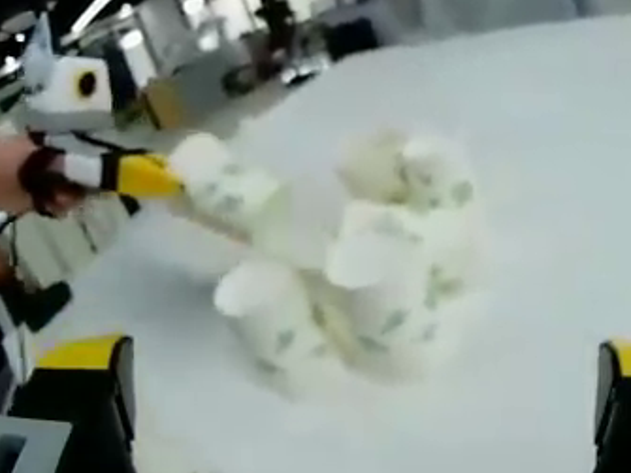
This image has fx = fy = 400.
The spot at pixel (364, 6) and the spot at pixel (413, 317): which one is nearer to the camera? spot at pixel (413, 317)
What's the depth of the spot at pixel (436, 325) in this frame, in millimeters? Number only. 230
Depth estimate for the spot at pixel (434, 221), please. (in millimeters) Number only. 274
